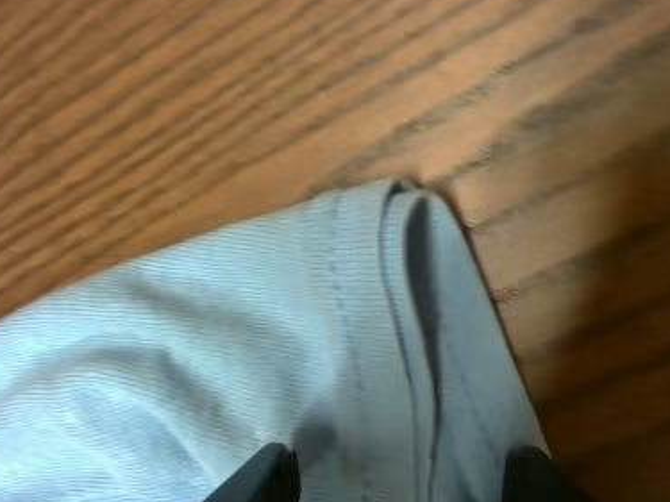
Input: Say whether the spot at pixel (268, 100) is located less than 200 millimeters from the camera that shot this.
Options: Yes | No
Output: Yes
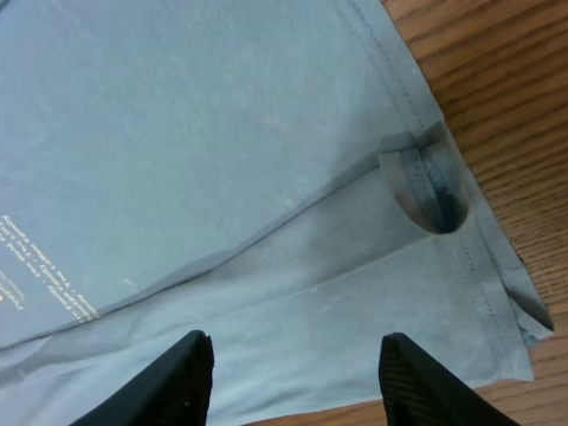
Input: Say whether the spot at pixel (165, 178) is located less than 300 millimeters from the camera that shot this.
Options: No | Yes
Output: Yes
